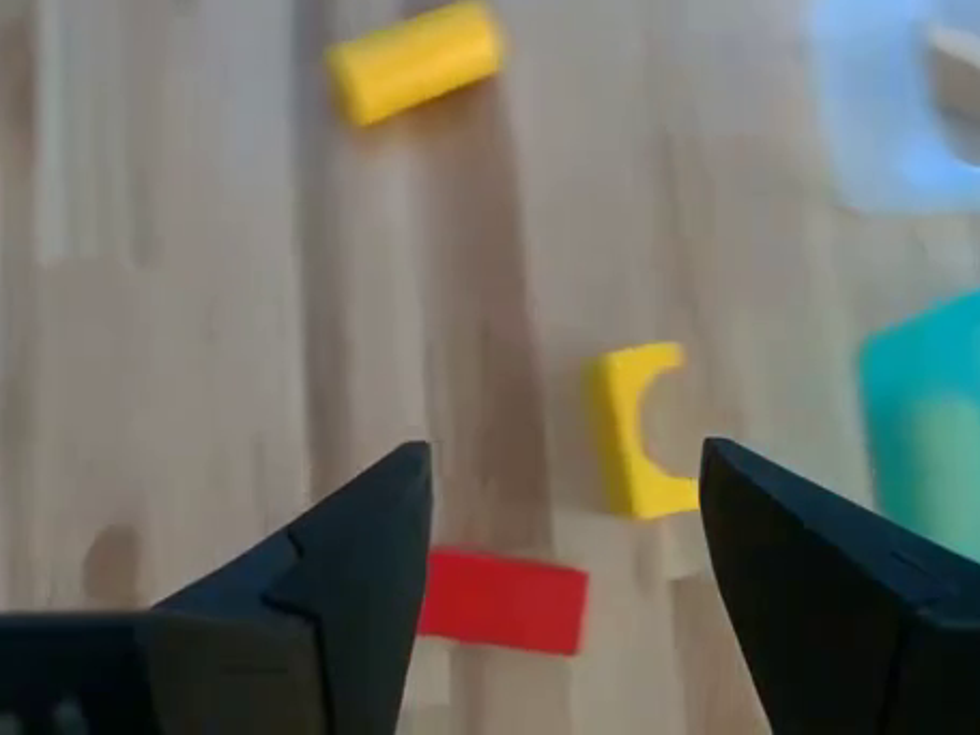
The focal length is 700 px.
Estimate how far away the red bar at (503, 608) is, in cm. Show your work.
True span ≈ 3.2 cm
Edges: (499, 646), (511, 556)
Span in pixels = √((511 − 499)² + (646 − 556)²) = 91 px
Distance = focal length × true span ÷ span in pixels = 700 × 3.2 ÷ 91 = 24.6 cm
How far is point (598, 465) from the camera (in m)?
0.273
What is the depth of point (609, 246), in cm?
28.9
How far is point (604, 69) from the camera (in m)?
0.302
